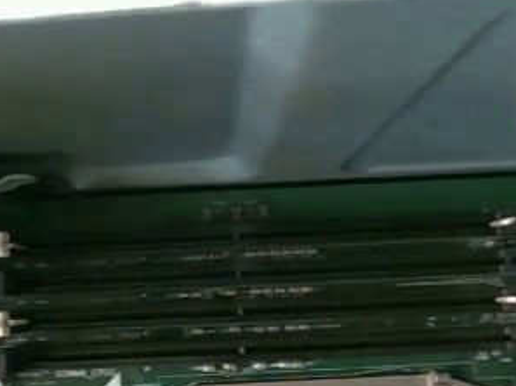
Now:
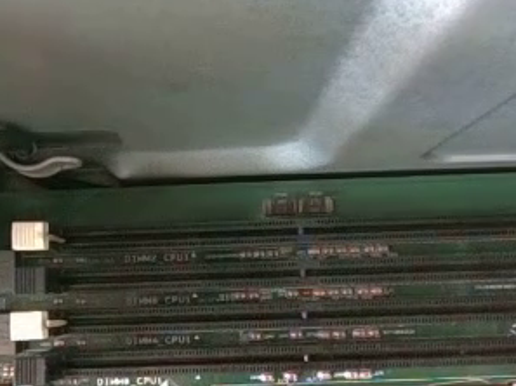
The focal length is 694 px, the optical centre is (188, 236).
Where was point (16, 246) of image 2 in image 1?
out of view
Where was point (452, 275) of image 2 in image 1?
[374, 274]
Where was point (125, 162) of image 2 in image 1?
[80, 176]
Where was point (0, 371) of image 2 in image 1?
out of view
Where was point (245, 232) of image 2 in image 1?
[188, 237]
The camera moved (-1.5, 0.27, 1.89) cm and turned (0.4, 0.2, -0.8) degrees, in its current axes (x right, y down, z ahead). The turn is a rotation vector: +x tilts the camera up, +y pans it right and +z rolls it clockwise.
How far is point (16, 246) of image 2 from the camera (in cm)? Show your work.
In image 1: out of view, so can't triangulate
Depth by eye: about 15.6 cm
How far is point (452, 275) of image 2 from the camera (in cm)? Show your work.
In image 1: (374, 274)
Lens distortion: small
With the camera's turn undone = (374, 274) rotated by (-0.4, -0.2, 0.8) degrees = (371, 281)
Disparity in x = 371 - 452 = -81 px
Pixels from centre = 371 - 188 = 183 px
Depth = (focal length * move right - pixels from centre * move ahead) / disparity = (694 * (-1.5) - 183 * 1.89) / (-81) = (-1041 - 345.87) / (-81) = -1386.87 / (-81) = 17.1 cm
